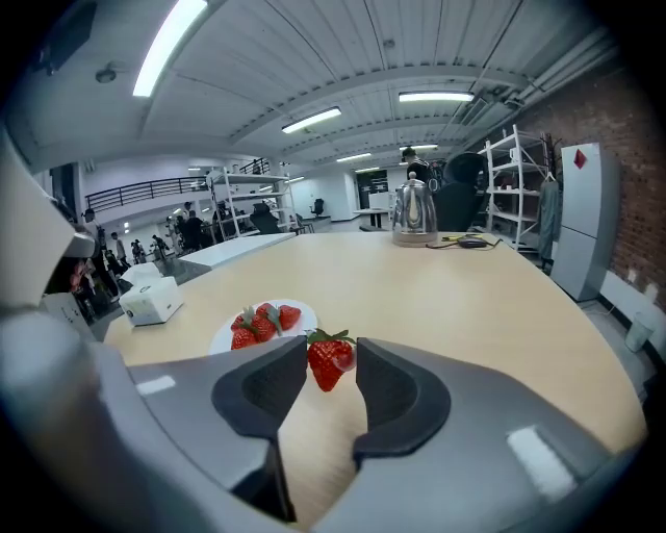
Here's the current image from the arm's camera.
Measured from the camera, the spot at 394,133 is 359 centimeters away.
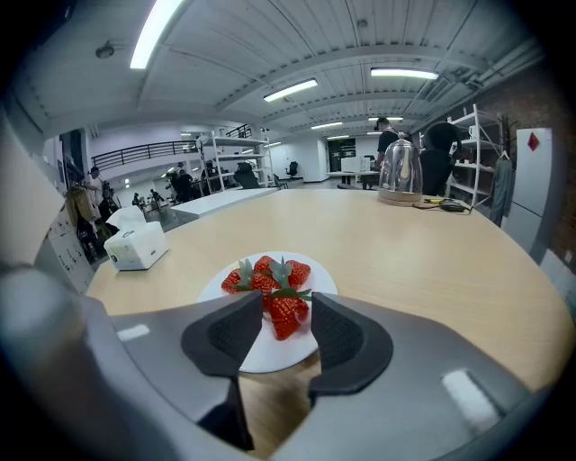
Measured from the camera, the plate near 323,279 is 14 centimeters away.
